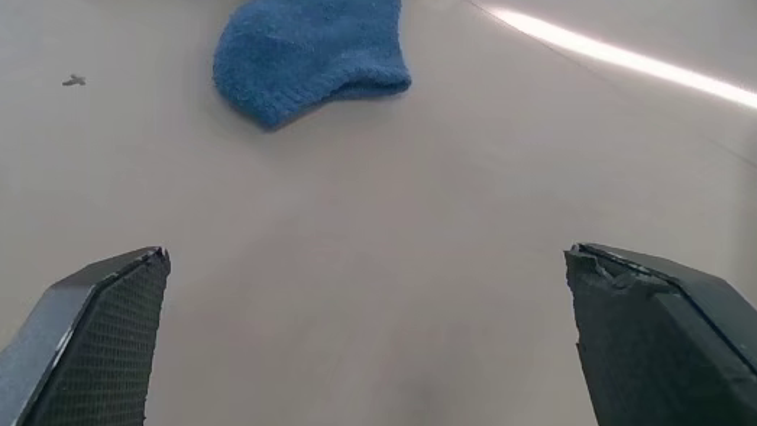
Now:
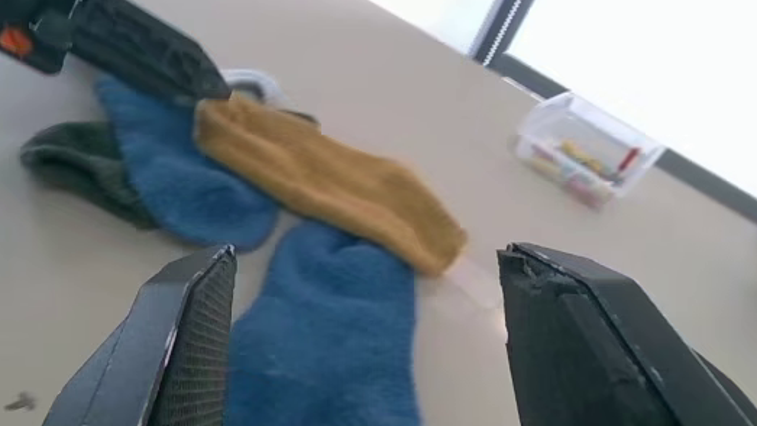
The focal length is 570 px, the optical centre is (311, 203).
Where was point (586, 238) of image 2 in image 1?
out of view
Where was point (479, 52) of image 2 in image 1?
out of view
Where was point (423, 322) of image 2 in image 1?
[408, 12]
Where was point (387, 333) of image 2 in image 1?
[373, 14]
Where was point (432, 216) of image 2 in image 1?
out of view
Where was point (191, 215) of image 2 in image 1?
out of view
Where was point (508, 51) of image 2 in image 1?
out of view
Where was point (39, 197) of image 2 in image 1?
out of view
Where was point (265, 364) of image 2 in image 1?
[267, 34]
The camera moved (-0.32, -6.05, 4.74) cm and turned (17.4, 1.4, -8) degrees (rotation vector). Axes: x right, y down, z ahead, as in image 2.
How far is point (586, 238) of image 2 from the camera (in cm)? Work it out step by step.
Same point in image 1: out of view, so can't triangulate
Depth by eye ~ 42.3 cm
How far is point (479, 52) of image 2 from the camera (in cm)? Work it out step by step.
Same point in image 1: out of view, so can't triangulate
Depth by eye ~ 83.1 cm
